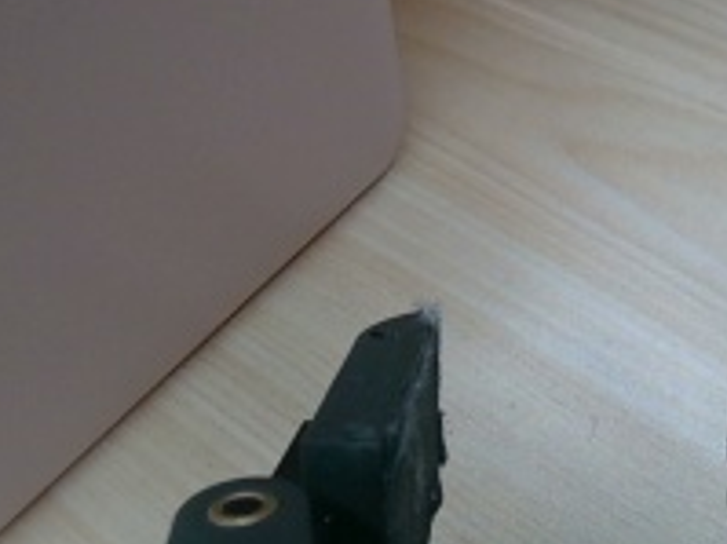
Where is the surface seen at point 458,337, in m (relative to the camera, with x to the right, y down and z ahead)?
(0.021, 0.014, 0.171)

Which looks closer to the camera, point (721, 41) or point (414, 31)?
point (721, 41)

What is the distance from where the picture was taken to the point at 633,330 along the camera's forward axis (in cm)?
16.4

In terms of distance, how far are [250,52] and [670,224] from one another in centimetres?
9.9

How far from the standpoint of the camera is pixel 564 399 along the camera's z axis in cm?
15.8

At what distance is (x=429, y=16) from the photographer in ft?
0.766

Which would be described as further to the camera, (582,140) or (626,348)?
(582,140)

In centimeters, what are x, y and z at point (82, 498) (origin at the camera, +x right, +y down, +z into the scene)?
(-5.4, 4.5, 16.8)

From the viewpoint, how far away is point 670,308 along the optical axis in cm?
16.5

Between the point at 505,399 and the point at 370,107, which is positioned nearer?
the point at 505,399

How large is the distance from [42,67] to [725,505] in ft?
0.444

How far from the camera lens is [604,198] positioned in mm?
185

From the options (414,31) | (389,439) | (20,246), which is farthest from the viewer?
(414,31)

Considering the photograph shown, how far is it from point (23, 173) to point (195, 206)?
0.112 ft

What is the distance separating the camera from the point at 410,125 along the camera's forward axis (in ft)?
0.690

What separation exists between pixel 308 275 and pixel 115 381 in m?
0.047

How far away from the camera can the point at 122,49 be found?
13.3cm

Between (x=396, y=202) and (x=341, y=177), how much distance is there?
1.6 cm

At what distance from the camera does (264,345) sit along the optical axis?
18.0 centimetres

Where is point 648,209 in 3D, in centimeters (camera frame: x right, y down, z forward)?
(6.8, -1.5, 18.1)

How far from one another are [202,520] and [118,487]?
107 mm

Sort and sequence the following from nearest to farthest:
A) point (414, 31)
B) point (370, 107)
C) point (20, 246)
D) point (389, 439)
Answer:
1. point (389, 439)
2. point (20, 246)
3. point (370, 107)
4. point (414, 31)

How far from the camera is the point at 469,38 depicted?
225mm
